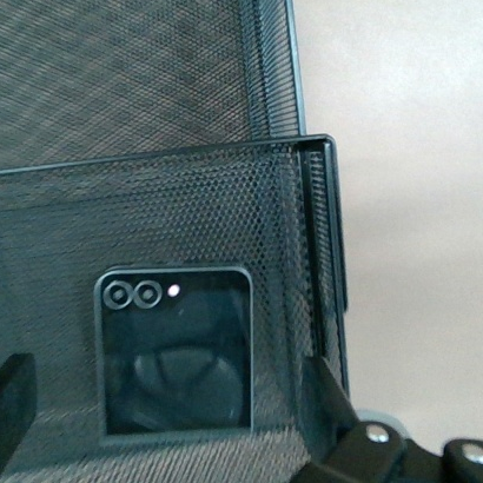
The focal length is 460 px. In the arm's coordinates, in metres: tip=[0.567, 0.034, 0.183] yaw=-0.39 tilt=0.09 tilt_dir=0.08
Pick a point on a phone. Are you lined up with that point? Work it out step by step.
Phone: pixel (172, 326)
Spot straight below the gripper: (170, 324)
Offset right in the picture ~ 0.001 m
Offset up in the picture ~ -0.002 m
Picture right, in the arm's axes = (cos(yaw), sin(yaw)) = (cos(-0.39), sin(-0.39)) = (0.925, -0.380)
Picture up, in the arm's axes = (-sin(yaw), cos(yaw)) = (0.380, 0.925)
Move = offset right * picture right + offset up * picture up = 0.001 * (0.925, -0.380) + (-0.002) * (0.380, 0.925) = (0.000, -0.002) m
Target = tip + move = (0.567, 0.034) + (0.000, -0.002) = (0.567, 0.032) m
Distance to move = sqrt(0.000**2 + (-0.002)**2) = 0.002 m
Lined up (within 0.02 m)? 0.002 < 0.02, so yes
